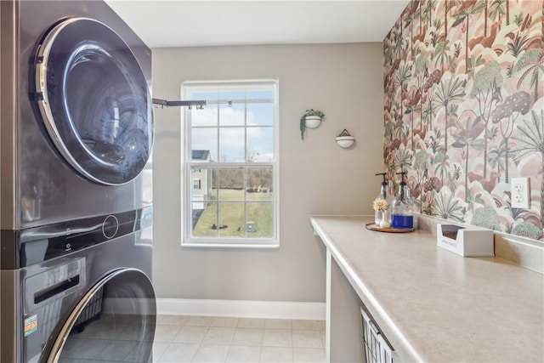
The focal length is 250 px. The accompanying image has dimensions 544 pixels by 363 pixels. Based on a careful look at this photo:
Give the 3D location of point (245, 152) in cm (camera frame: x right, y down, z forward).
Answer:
(-25, -27, 232)

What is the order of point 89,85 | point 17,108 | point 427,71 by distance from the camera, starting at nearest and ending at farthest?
point 17,108
point 89,85
point 427,71

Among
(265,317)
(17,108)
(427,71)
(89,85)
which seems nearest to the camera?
(17,108)

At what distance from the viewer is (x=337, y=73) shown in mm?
2205

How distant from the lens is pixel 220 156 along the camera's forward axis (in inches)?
91.7

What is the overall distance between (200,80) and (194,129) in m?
0.45

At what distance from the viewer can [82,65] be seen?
782 millimetres

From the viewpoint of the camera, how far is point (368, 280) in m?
0.75

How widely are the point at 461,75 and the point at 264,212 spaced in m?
1.69

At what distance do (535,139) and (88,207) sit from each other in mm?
1546

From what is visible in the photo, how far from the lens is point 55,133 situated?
66 cm

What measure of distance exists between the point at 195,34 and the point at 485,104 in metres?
2.06

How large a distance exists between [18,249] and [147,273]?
1.84ft

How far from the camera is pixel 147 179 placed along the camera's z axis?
1129 millimetres

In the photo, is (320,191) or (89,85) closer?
(89,85)

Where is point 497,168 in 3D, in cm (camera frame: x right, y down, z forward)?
(94, -5, 104)

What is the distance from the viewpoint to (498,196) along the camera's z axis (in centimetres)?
104

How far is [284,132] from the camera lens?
222 cm

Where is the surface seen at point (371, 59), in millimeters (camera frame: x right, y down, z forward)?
(875, -1074, 2195)

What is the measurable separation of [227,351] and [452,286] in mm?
1608

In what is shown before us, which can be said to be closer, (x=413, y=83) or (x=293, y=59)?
(x=413, y=83)

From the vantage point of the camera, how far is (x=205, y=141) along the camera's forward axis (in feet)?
7.68

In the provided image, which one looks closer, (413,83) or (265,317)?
(413,83)
